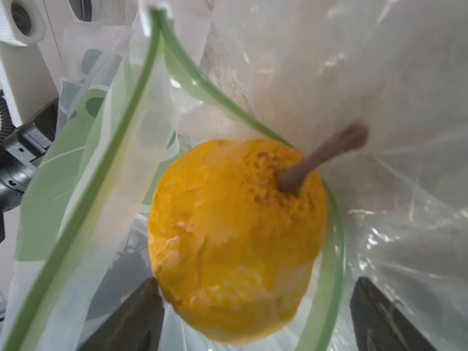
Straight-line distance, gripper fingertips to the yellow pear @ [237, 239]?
around 3.3 centimeters

